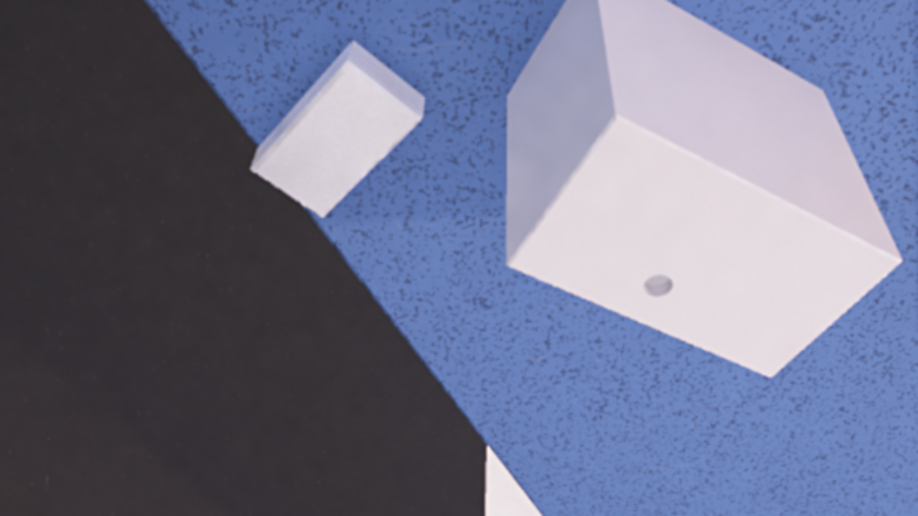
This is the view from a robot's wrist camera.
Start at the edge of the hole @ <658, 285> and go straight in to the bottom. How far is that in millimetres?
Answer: 3
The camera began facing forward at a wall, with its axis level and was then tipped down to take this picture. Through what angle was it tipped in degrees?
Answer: 50
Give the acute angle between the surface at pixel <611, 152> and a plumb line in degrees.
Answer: 90
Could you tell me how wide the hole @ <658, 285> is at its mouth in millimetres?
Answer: 6
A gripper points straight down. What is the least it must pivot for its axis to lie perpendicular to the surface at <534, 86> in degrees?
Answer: 90
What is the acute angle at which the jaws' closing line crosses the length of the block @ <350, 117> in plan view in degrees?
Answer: 46
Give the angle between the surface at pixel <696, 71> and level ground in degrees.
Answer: 90
